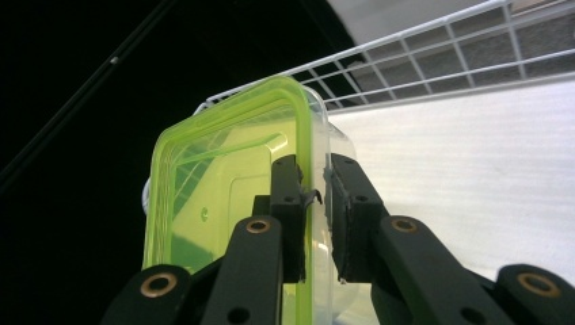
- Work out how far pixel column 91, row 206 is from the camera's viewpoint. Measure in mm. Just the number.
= 1025
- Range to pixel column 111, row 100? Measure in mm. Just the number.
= 1026
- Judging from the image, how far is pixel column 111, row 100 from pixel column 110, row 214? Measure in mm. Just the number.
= 410
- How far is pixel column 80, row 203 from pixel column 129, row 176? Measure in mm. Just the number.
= 176
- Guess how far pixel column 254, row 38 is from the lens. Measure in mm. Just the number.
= 1323
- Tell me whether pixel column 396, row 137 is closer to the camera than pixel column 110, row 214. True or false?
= True
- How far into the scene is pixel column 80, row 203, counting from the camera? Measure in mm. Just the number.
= 1000
